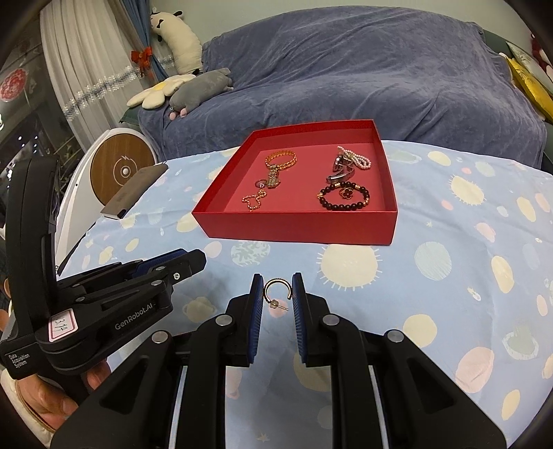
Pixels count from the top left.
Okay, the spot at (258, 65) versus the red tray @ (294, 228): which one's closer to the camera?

The closer one is the red tray @ (294, 228).

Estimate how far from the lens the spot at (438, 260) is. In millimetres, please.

Somewhere near 176 millimetres.

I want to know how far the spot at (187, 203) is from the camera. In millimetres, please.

Somewhere near 366 millimetres.

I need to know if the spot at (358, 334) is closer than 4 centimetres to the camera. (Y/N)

N

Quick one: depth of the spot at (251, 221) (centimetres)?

Around 23.6 centimetres.

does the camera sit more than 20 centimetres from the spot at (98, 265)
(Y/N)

Y

